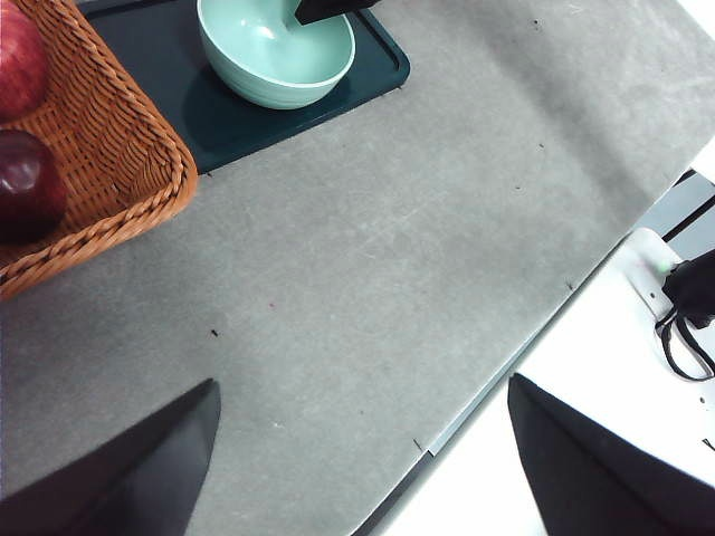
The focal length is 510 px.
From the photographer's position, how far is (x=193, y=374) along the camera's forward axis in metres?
0.323

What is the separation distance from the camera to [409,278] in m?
0.412

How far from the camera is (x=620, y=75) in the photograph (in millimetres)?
656

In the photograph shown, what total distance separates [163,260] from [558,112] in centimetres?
45.5

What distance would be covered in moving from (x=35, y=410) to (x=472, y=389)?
28.8 cm

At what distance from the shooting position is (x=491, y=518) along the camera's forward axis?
35.5 centimetres

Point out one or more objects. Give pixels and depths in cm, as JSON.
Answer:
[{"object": "plum", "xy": [25, 184], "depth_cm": 27.1}]

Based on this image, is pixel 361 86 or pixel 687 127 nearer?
pixel 361 86

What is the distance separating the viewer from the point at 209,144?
1.274 ft

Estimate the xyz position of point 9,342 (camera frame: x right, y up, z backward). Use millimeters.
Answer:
(-205, -43, -293)

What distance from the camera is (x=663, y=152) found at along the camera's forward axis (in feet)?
2.039

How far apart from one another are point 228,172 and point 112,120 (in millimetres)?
90

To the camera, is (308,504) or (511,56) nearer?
(308,504)

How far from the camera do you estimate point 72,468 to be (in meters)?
0.083

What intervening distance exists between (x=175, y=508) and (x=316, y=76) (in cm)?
39.7

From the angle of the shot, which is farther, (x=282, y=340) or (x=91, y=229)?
(x=282, y=340)

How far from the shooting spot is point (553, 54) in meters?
0.619

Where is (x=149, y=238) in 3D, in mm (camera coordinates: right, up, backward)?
(-148, 21, -347)
